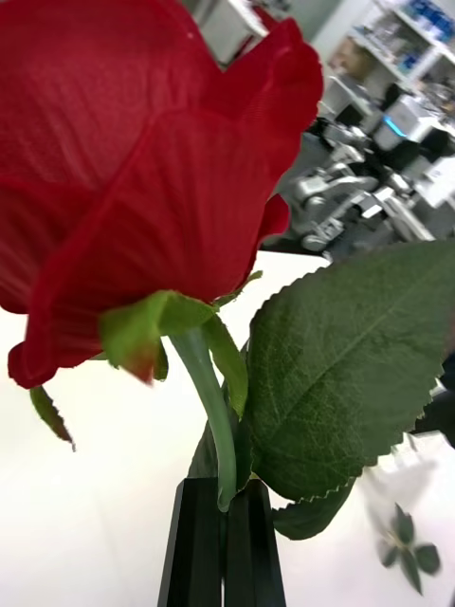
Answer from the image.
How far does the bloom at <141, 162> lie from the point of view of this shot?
About 6.1 centimetres
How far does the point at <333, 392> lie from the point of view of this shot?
About 8.4 centimetres
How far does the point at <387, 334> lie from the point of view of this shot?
About 8.0 centimetres
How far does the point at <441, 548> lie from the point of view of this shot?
About 64.4 centimetres
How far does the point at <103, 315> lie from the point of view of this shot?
About 7.1 centimetres
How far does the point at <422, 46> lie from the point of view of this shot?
About 500.5 centimetres
